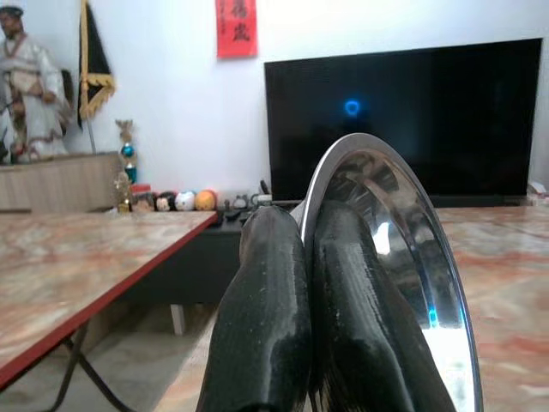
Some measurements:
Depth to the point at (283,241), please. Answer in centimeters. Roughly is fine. 7 cm
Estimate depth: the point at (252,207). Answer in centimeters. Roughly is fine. 169 cm
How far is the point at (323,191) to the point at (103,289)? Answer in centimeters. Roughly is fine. 55 cm
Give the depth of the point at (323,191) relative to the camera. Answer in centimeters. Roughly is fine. 10 cm
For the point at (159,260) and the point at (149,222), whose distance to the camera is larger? The point at (149,222)
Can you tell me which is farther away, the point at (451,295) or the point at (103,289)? The point at (103,289)
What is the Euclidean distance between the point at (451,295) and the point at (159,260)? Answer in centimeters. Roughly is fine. 62 cm
